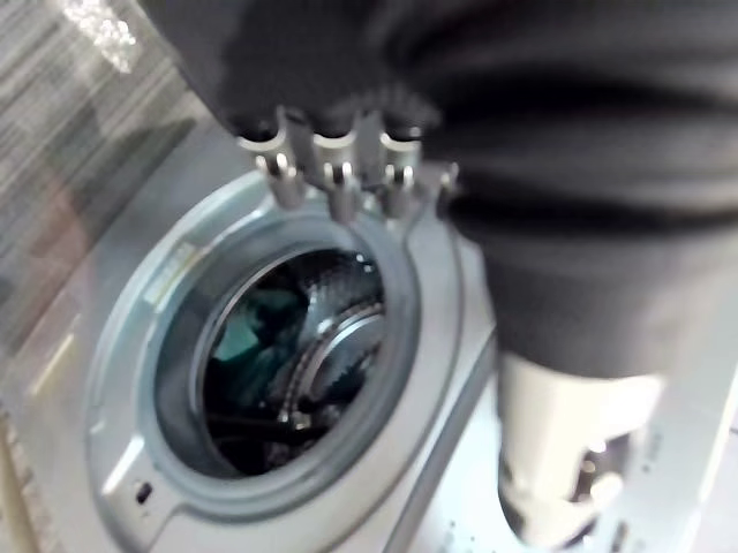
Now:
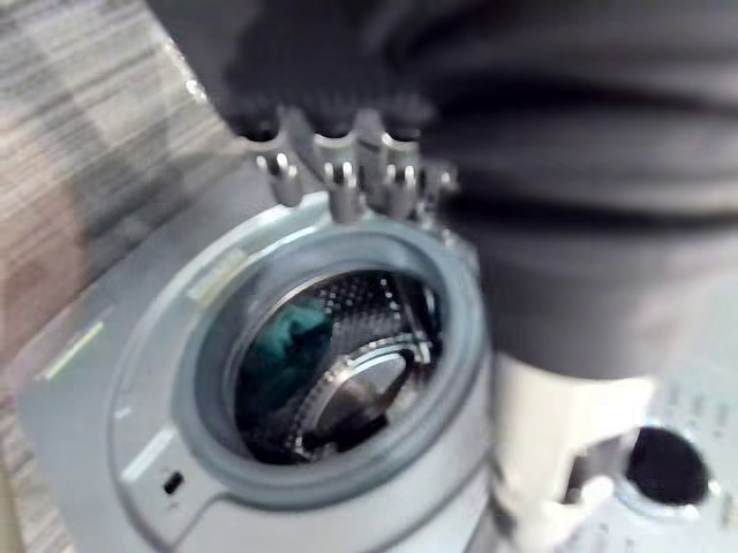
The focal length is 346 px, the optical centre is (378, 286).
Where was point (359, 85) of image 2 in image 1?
on the gripper
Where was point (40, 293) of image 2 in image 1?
[13, 308]
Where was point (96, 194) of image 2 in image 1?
[37, 201]
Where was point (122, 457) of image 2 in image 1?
[100, 472]
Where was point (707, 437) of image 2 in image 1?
hidden
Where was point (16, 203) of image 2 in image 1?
out of view
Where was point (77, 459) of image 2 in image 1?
[65, 472]
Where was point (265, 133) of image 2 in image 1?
on the gripper
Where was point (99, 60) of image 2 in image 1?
out of view
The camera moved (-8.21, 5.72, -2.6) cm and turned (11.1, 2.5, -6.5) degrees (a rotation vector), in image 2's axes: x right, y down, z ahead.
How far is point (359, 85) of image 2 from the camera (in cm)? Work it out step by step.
Same point in image 1: it moves with the camera, so can't triangulate
Depth ≈ 6.3 cm
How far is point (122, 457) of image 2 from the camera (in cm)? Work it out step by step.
Same point in image 1: (100, 472)
Lens distortion: small
Corrected for the turn = (100, 472) rotated by (-11.1, -2.5, 6.5) degrees = (8, 538)
Shift in x = 8 − 122 = -114 px
Pixels from centre = 8 − 378 = -370 px
Depth = (focal length × move right − pixels from centre × move ahead) / shift = (346 × (-8.21) − (-370) × (-2.6)) / (-114) = (-2840.66 − 962) / (-114) = -3802.66 / (-114) = 33.4 cm
